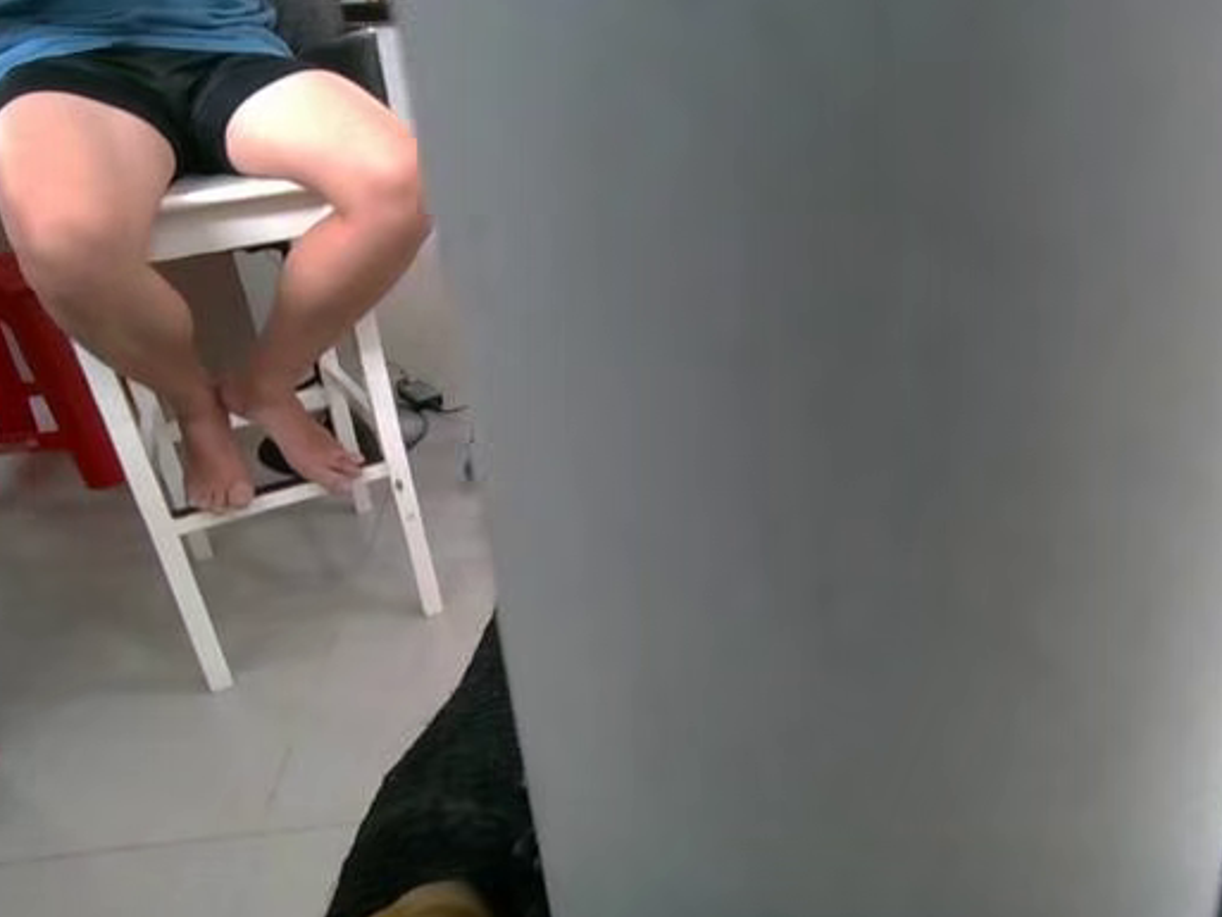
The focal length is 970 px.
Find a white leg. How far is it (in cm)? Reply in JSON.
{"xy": [106, 384], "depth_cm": 112.4}
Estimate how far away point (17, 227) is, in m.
0.959
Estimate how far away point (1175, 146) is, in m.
0.041
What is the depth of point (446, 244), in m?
0.052
